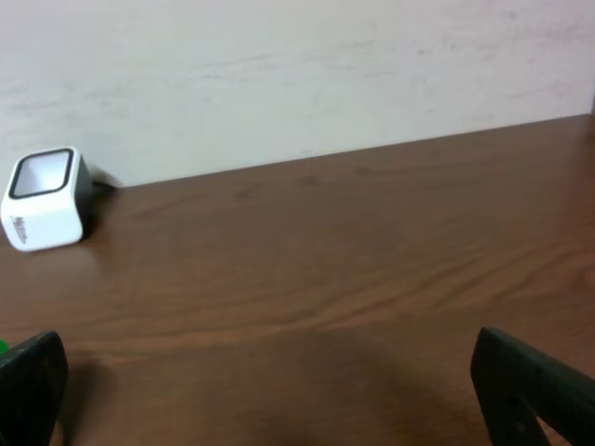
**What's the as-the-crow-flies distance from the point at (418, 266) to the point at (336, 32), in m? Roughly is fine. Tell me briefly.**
Roughly 0.35 metres.

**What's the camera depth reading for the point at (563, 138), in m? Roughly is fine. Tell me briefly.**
Estimated at 0.62 metres.

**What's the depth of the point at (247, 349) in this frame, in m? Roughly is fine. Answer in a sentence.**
It's 0.32 metres away.

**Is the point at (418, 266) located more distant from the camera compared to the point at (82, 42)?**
no

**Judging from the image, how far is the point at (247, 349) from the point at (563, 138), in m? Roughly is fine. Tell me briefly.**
~0.57 metres

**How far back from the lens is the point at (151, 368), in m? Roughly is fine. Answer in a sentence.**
The point at (151, 368) sits about 0.31 metres away.

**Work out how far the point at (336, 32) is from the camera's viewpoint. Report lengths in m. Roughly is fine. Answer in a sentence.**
I'd say 0.56 metres.

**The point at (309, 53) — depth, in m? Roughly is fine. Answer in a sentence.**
The depth is 0.56 metres.

